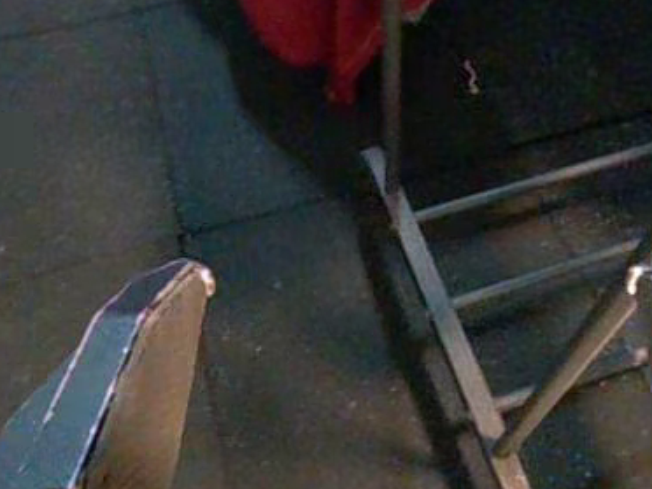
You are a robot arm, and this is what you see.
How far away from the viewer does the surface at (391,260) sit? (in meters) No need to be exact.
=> 0.85
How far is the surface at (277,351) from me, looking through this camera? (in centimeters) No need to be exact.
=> 80
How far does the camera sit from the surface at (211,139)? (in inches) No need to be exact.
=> 38
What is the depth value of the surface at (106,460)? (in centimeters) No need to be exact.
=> 7
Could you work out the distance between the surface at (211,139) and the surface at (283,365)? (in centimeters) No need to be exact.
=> 34
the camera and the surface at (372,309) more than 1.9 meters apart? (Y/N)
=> N
